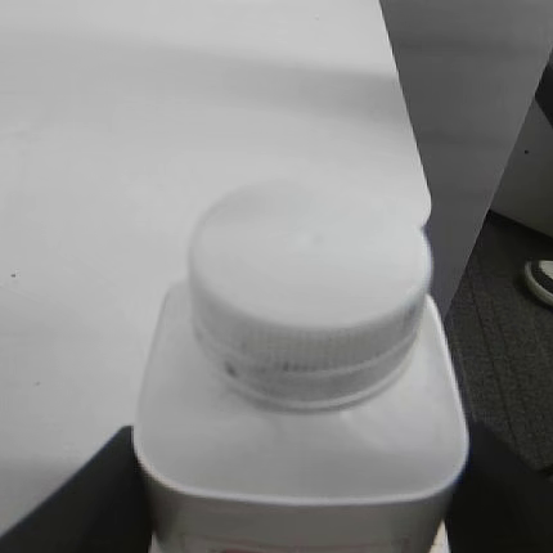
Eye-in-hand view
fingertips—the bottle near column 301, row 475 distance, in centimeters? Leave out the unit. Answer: 2.3
